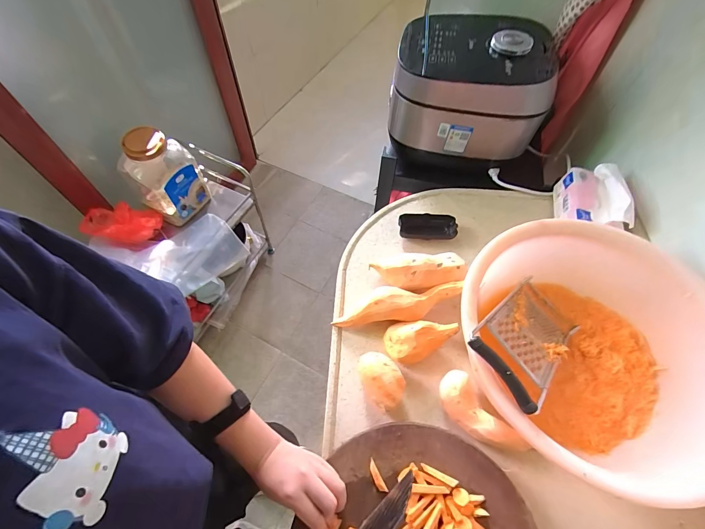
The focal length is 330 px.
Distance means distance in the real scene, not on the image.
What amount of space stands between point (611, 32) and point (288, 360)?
1.32 meters

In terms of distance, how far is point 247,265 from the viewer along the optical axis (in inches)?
55.83

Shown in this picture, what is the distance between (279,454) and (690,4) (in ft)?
3.12

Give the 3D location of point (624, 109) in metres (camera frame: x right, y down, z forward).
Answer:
(0.574, -0.327, 0.732)

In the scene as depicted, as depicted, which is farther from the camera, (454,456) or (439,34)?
(439,34)

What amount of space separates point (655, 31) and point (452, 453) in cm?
83.6

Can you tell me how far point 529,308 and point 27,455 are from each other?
0.59 metres

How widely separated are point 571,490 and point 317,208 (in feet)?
4.85

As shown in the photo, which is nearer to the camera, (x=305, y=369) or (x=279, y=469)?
(x=279, y=469)

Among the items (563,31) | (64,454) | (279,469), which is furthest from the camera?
(563,31)

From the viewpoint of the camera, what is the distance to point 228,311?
1364 mm

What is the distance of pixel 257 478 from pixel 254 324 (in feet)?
3.39

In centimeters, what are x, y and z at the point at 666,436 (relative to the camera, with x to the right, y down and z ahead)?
(42.8, 23.6, 46.5)

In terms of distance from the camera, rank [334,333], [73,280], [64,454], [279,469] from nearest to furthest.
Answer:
[64,454]
[73,280]
[279,469]
[334,333]

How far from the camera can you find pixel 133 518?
0.695 feet

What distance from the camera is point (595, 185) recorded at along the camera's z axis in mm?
650

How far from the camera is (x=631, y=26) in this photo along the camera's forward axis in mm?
705

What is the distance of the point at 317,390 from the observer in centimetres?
125.5

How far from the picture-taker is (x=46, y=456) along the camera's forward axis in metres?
0.17

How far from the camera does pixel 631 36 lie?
0.70 m

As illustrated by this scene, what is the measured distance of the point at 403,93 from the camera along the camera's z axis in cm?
68.8

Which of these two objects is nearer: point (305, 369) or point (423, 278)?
point (423, 278)

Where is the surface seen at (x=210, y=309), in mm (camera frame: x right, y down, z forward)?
(-589, 188, 1333)
